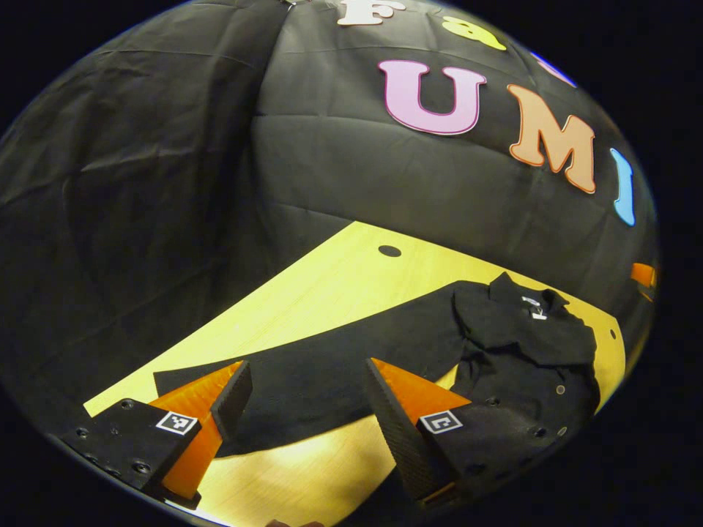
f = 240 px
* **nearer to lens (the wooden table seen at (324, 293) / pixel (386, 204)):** the wooden table seen at (324, 293)
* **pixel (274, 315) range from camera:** 10.5 inches
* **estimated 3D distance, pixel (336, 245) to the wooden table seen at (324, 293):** 7.1 inches
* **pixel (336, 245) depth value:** 19.1 inches
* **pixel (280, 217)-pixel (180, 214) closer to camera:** pixel (180, 214)
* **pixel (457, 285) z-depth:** 16.2 inches
